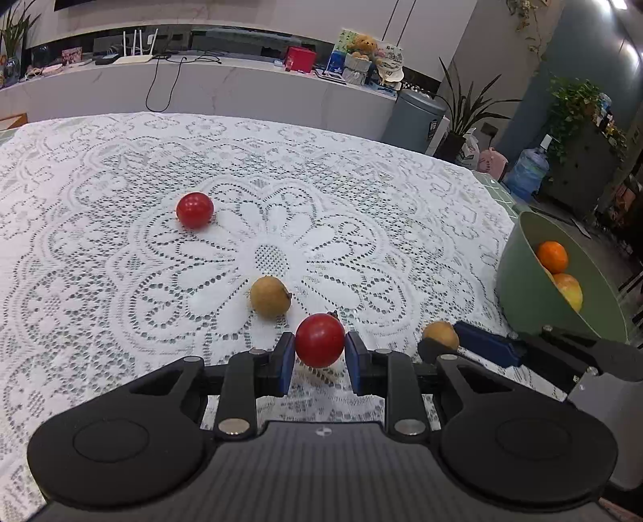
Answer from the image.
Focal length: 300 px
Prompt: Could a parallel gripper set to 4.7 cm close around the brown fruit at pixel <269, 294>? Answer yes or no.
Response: yes

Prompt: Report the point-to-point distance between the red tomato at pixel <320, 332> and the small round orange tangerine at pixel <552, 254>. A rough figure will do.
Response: 32 cm

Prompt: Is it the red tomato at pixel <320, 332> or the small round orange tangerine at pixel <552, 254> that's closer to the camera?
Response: the red tomato

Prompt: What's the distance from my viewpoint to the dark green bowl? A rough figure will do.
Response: 22 cm

